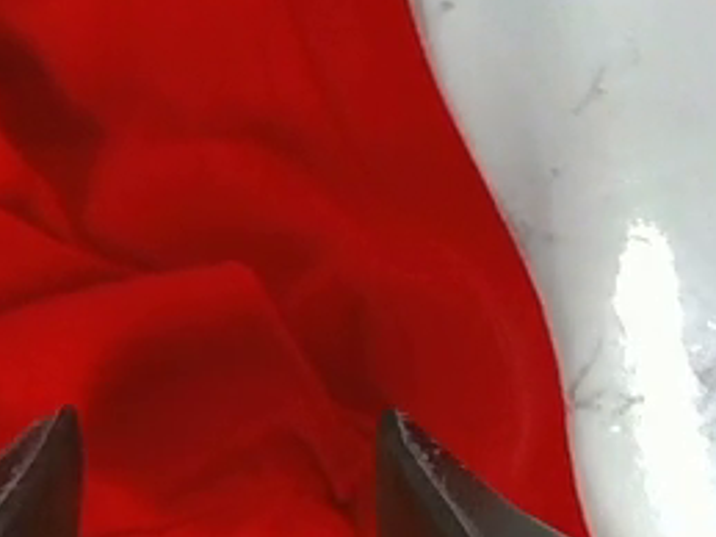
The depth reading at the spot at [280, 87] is 7 inches.
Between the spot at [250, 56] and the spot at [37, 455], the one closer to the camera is the spot at [37, 455].
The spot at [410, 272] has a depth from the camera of 7 inches.
